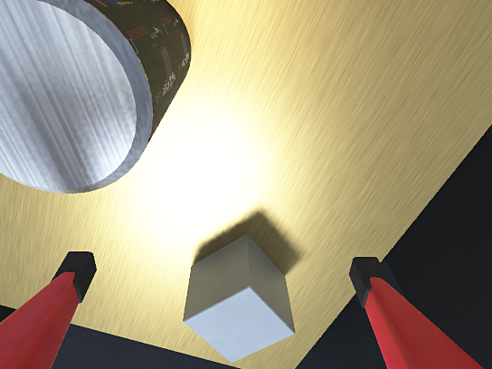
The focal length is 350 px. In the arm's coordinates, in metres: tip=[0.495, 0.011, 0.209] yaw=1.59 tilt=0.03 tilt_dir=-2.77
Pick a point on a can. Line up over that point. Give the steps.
Can: at (61, 78)
Where the gripper would land: (228, 133)
Error right in the picture ≈ -0.048 m
Error up in the picture ≈ 0.063 m
Picture right, in the arm's axes = (cos(yaw), sin(yaw)) = (cos(1.59), sin(1.59)) = (-0.019, 1.000)
Picture up, in the arm's axes = (-sin(yaw), cos(yaw)) = (-1.000, -0.019)
Move = error right × picture right + error up × picture up = -0.048 × (-0.019, 1.000) + 0.063 × (-1.000, -0.019) = (-0.062, -0.049) m
New position = tip + move = (0.495, 0.011) + (-0.062, -0.049) = (0.433, -0.038) m
Distance to move = √((-0.062)² + (-0.049)²) = 0.079 m
Lined up before moving (within 0.02 m)? 0.079 ≥ 0.02, so no
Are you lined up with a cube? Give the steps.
Cube: at (238, 300)
Where the gripper would land: (228, 133)
Error right in the picture ≈ 0.010 m
Error up in the picture ≈ -0.096 m
Picture right, in the arm's axes = (cos(yaw), sin(yaw)) = (cos(1.59), sin(1.59)) = (-0.019, 1.000)
Picture up, in the arm's axes = (-sin(yaw), cos(yaw)) = (-1.000, -0.019)
Move = error right × picture right + error up × picture up = 0.010 × (-0.019, 1.000) + (-0.096) × (-1.000, -0.019) = (0.096, 0.012) m
New position = tip + move = (0.495, 0.011) + (0.096, 0.012) = (0.591, 0.023) m
Distance to move = √(0.096² + 0.012²) = 0.097 m
Lined up (within 0.02 m)? 0.097 ≥ 0.02, so no
